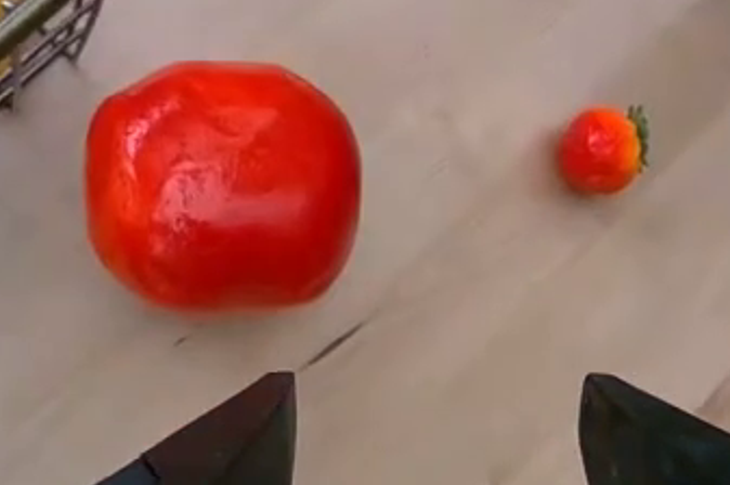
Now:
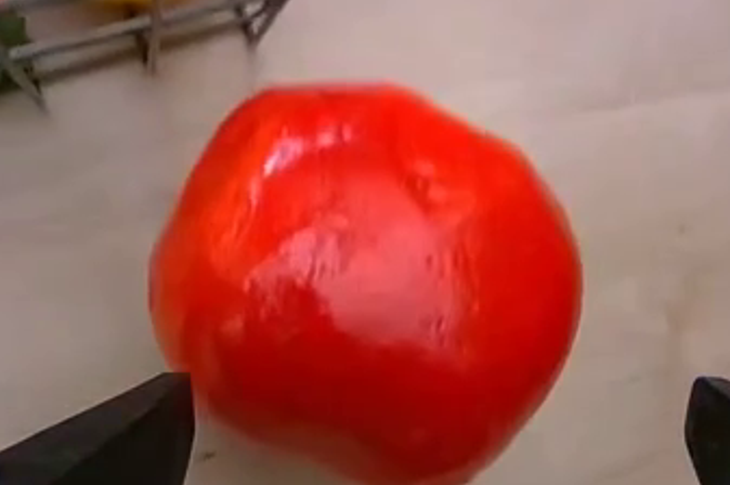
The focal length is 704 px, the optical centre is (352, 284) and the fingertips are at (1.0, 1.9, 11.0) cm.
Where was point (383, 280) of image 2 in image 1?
[228, 188]
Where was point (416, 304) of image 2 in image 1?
[253, 192]
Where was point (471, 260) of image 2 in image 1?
[273, 153]
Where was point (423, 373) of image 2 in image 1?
[275, 228]
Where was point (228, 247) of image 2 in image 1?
[132, 207]
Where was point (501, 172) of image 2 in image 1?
[271, 88]
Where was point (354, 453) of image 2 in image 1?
[263, 291]
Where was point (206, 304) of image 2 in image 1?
[136, 245]
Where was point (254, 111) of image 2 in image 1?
[105, 117]
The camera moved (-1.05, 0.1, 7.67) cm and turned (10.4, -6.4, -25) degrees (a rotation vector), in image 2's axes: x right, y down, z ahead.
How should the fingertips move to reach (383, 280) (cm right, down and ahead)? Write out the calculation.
Same point in image 1: (228, 188)
Lens distortion: small
Corrected for the turn = (228, 188) rotated by (-10.4, 6.4, 25) degrees = (330, 287)
Shift in x = 330 - 383 = -53 px
Pixels from centre = 330 - 352 = -22 px
Depth = (focal length * move right - pixels from centre * move ahead) / shift = (704 * (-1.05) - (-22) * 7.67) / (-53) = (-739.2 - (-168.74)) / (-53) = -570.46 / (-53) = 10.8 cm
Right of the camera = (x - centre x) * depth / focal length = (383 - 352) * 10.8 / 704 = 0.5 cm
Down from the camera = (y - centre y) * depth / focal length = (280 - 284) * 10.8 / 704 = -0.1 cm
Offset = (right, down, depth) - fingertips = (0.5, -0.1, 10.8) - (1.0, 1.9, 11.0) = (-0.5, -2.0, -0.2) cm
If I closed now, would that point be between the fingertips? no
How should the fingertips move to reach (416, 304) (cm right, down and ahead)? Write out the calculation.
Same point in image 1: (253, 192)
Lens distortion: small
Corrected for the turn = (253, 192) rotated by (-10.4, 6.4, 25) degrees = (351, 301)
Shift in x = 351 - 416 = -65 px
Pixels from centre = 351 - 352 = -1 px
Depth = (focal length * move right - pixels from centre * move ahead) / shift = (704 * (-1.05) - (-1) * 7.67) / (-65) = (-739.2 - (-7.67)) / (-65) = -731.53 / (-65) = 11.3 cm
Right of the camera = (x - centre x) * depth / focal length = (416 - 352) * 11.3 / 704 = 1.0 cm
Down from the camera = (y - centre y) * depth / focal length = (304 - 284) * 11.3 / 704 = 0.3 cm
Offset = (right, down, depth) - fingertips = (1.0, 0.3, 11.3) - (1.0, 1.9, 11.0) = (0.0, -1.6, 0.3) cm
If I closed now, would that point be between the fingertips? maybe
